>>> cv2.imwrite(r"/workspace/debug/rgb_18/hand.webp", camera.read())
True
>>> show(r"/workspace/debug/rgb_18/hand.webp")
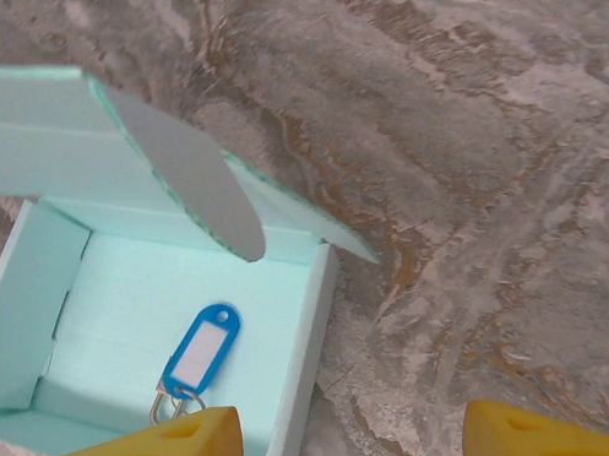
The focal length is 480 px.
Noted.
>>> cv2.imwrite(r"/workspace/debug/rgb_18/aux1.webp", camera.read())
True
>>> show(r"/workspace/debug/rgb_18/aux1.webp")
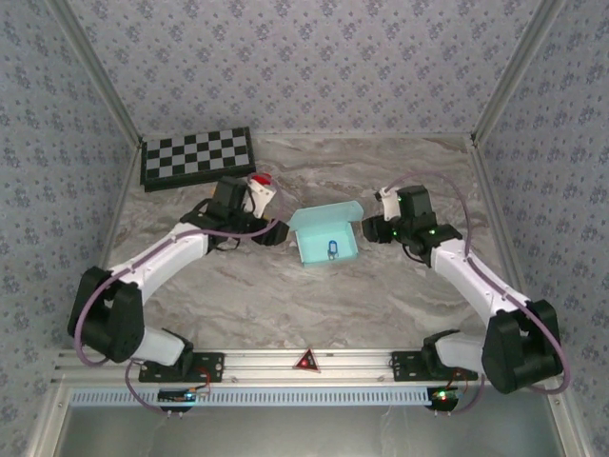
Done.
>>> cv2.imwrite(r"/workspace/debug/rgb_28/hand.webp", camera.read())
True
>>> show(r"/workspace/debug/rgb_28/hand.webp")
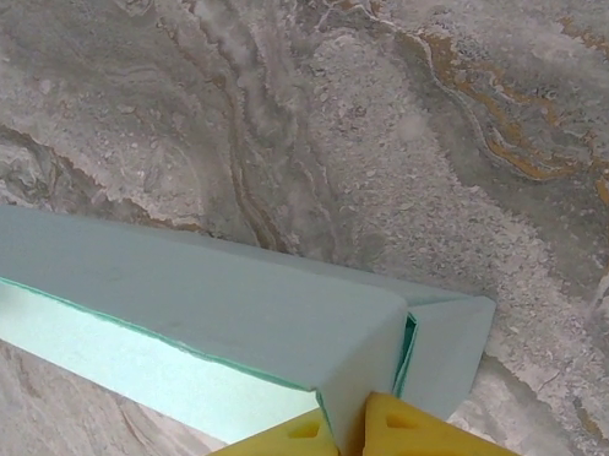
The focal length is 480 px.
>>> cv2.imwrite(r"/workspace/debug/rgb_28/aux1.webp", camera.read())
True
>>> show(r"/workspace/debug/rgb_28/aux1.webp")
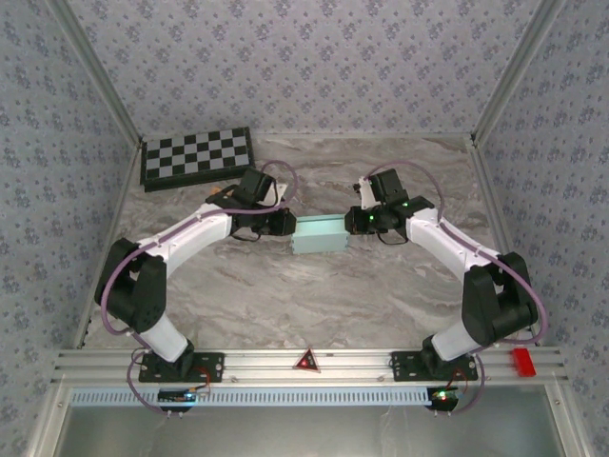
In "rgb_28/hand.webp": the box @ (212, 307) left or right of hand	Left.
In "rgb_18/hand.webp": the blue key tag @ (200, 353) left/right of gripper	Left.
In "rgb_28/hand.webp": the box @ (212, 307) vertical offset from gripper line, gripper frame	0.6 inches up.
